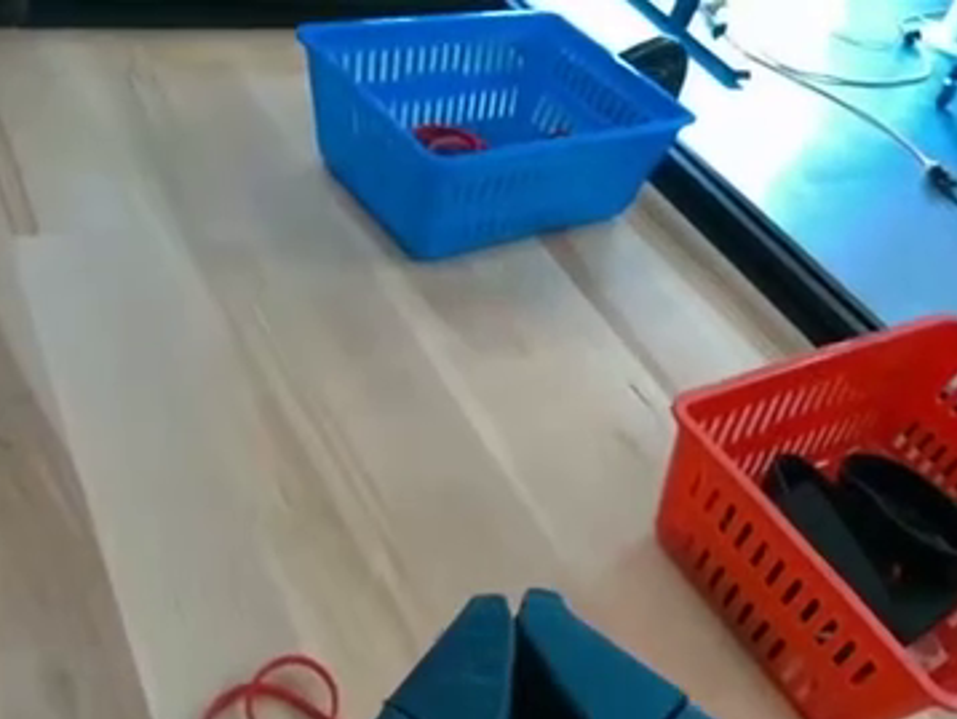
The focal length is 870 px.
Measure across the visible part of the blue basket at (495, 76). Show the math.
Actual size ≈ 17.0 cm
Edges: (318, 144), (691, 119)
Size in the image = √((691 - 318)² + (144 - 119)²) = 374 px
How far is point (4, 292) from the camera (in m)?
0.312
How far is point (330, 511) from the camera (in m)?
0.278
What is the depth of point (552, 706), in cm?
7.9
